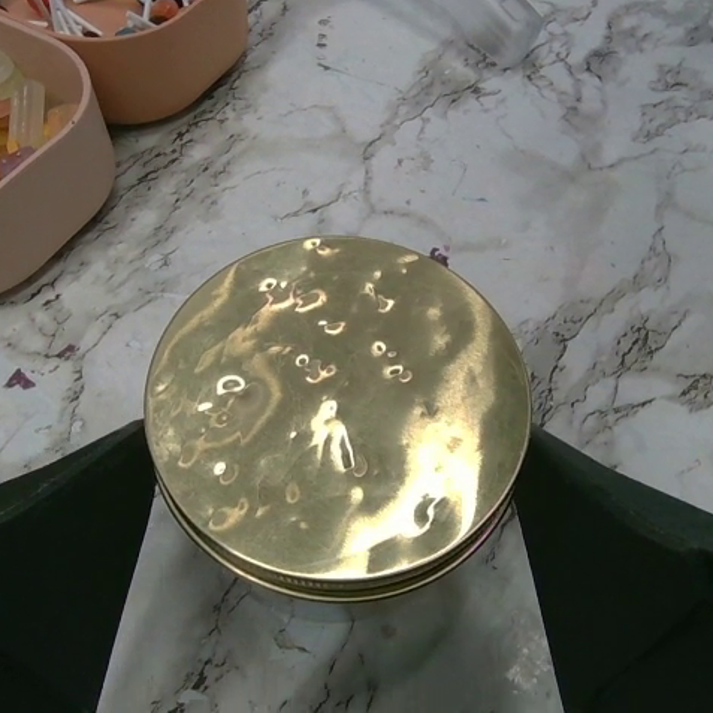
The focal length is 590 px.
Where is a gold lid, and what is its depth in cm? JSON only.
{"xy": [340, 392], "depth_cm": 12.3}
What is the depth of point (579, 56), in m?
0.295
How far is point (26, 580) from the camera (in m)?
0.090
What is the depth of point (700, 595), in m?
0.066
